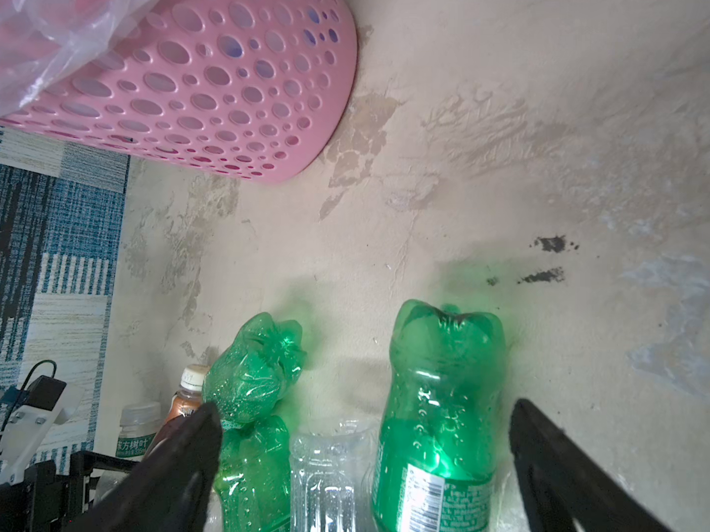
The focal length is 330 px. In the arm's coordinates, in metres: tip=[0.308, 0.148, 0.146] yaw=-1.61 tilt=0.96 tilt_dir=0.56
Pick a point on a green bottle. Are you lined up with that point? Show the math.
Green bottle: pixel (447, 349)
Spot straight below the gripper: (473, 386)
Gap right in the picture ≈ -0.009 m
Gap up in the picture ≈ 0.016 m
Picture right, in the arm's axes = (cos(yaw), sin(yaw)) = (cos(-1.61), sin(-1.61)) = (-0.039, -0.999)
Picture up, in the arm's axes = (-sin(yaw), cos(yaw)) = (0.999, -0.039)
Move = gap right * picture right + gap up * picture up = -0.009 * (-0.039, -0.999) + 0.016 * (0.999, -0.039) = (0.016, 0.008) m
Goal = tip + move = (0.308, 0.148) + (0.016, 0.008) = (0.324, 0.156) m
Length of the move = sqrt(0.016^2 + 0.008^2) = 0.018 m
Lined up (within 0.02 m)? 0.018 < 0.02, so yes
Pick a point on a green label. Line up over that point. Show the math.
Green label: pixel (130, 448)
Spot straight below the gripper: (473, 386)
Gap right in the picture ≈ -0.417 m
Gap up in the picture ≈ -0.095 m
Picture right, in the arm's axes = (cos(yaw), sin(yaw)) = (cos(-1.61), sin(-1.61)) = (-0.039, -0.999)
Picture up, in the arm's axes = (-sin(yaw), cos(yaw)) = (0.999, -0.039)
Move = gap right * picture right + gap up * picture up = -0.417 * (-0.039, -0.999) + (-0.095) * (0.999, -0.039) = (-0.079, 0.420) m
Goal = tip + move = (0.308, 0.148) + (-0.079, 0.420) = (0.229, 0.568) m
Length of the move = sqrt((-0.079)^2 + 0.420^2) = 0.427 m
Lined up before the move (within 0.02 m)? 0.427 >= 0.02, so no
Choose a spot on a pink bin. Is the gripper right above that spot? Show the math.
Pink bin: pixel (222, 85)
Spot straight below the gripper: (473, 386)
Gap right in the picture ≈ -0.126 m
Gap up in the picture ≈ 0.173 m
Picture right, in the arm's axes = (cos(yaw), sin(yaw)) = (cos(-1.61), sin(-1.61)) = (-0.039, -0.999)
Picture up, in the arm's axes = (-sin(yaw), cos(yaw)) = (0.999, -0.039)
Move = gap right * picture right + gap up * picture up = -0.126 * (-0.039, -0.999) + 0.173 * (0.999, -0.039) = (0.178, 0.119) m
Goal = tip + move = (0.308, 0.148) + (0.178, 0.119) = (0.486, 0.267) m
Length of the move = sqrt(0.178^2 + 0.119^2) = 0.214 m
Lined up (within 0.02 m)? 0.214 >= 0.02, so no
